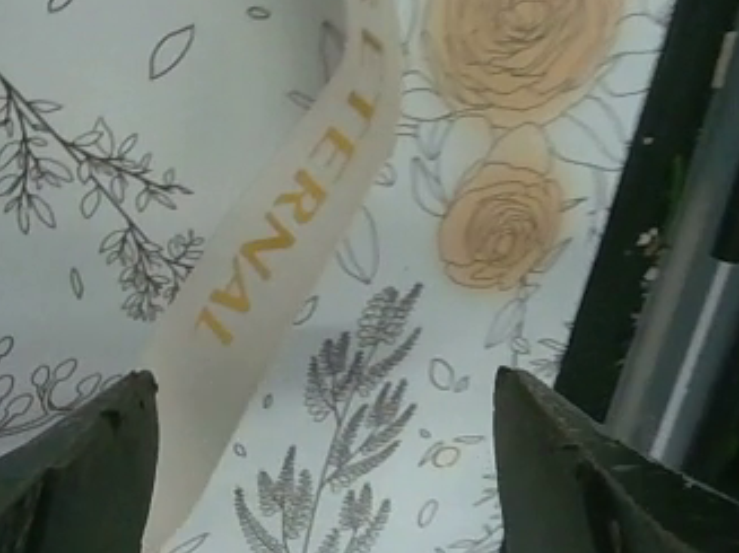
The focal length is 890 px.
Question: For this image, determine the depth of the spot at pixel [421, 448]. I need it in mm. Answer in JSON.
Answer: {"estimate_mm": 196}

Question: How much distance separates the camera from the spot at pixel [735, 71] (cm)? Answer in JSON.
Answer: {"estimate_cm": 18.2}

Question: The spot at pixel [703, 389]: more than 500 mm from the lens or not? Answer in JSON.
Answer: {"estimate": false}

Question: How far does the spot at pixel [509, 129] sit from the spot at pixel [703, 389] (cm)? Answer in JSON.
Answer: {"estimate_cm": 9.5}

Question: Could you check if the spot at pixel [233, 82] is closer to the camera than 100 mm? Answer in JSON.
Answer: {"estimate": false}

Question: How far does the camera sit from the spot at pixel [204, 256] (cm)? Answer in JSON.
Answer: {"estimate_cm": 15.5}

